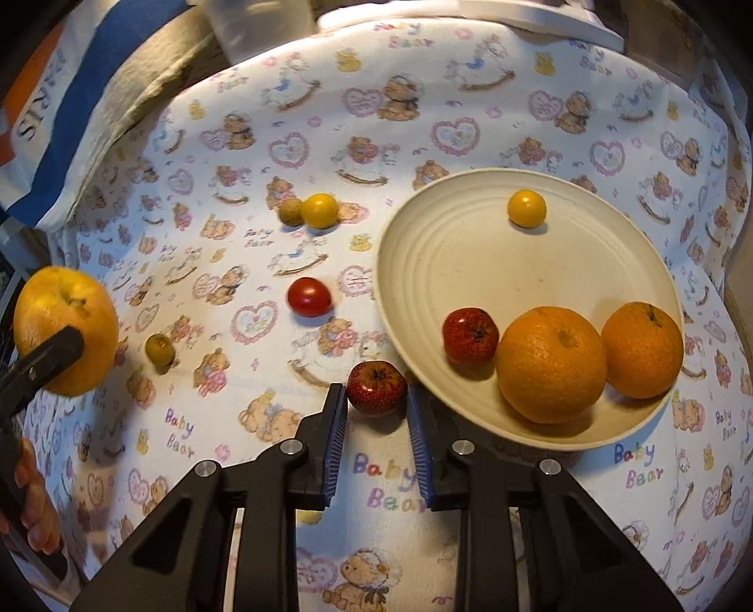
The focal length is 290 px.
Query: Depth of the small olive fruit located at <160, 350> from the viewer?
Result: 0.158 metres.
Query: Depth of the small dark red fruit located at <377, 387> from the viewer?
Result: 0.117 metres.
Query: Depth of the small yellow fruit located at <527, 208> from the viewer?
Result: 0.164 metres.
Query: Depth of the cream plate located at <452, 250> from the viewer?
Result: 0.175 metres.
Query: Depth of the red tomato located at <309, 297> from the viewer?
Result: 0.158 metres.
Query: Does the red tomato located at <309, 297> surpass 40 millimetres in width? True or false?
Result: False.
